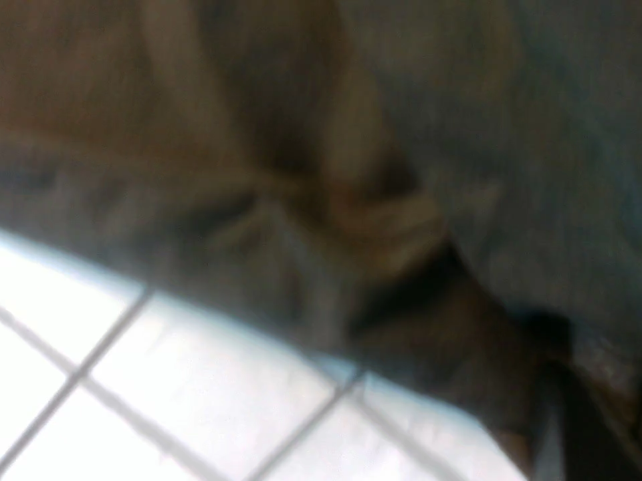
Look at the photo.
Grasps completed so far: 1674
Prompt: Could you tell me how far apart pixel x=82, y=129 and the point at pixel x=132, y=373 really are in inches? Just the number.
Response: 2.3

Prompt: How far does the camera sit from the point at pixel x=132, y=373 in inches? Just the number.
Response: 5.9

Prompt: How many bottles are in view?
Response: There are no bottles in view.

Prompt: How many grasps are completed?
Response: 1674 grasps

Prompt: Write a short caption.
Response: A blurry close-up of crumpled brown and grey fabric above a white tiled surface.

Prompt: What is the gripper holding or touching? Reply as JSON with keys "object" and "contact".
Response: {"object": null, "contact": "unclear, the view is too dark and blurry to tell"}

